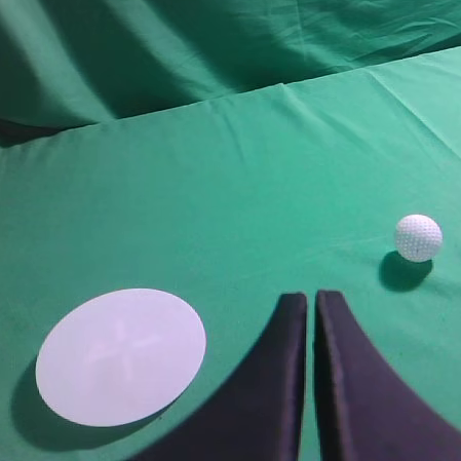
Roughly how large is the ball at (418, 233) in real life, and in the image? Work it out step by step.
Physical size: about 3.9 cm
Edge pixels: (418, 215), (418, 262)
Apparent size = 262 - 215 = 47 px
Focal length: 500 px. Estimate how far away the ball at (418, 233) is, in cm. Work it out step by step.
Distance from the camera = focal length * physical size / apparent size = 500 * 3.9 / 47 = 41.5 cm
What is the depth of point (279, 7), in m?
0.731
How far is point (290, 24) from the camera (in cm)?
74.8
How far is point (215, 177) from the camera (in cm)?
57.1
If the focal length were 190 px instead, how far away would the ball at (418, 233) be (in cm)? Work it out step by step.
Distance from the camera = focal length * physical size / apparent size = 190 * 3.9 / 47 = 15.8 cm
